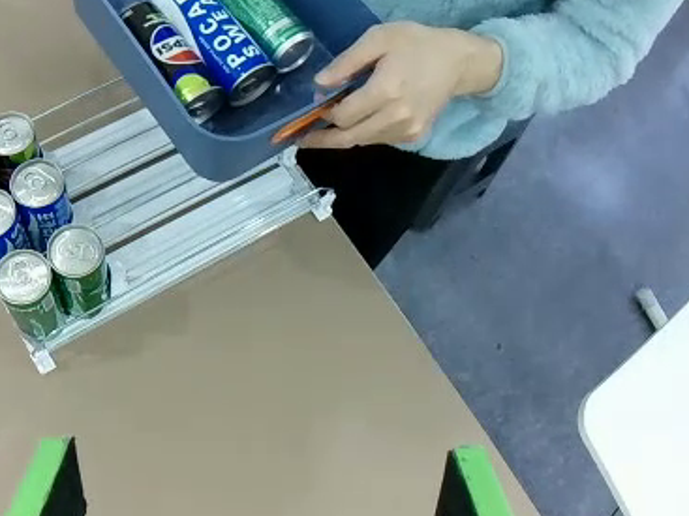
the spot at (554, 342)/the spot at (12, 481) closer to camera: the spot at (12, 481)
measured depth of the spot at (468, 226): 1.95 metres
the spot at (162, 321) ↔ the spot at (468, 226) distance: 1.38 metres
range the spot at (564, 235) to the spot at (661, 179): 0.56 metres
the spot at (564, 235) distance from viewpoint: 2.04 metres
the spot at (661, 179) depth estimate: 2.26 metres
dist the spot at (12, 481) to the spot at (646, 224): 2.10 metres
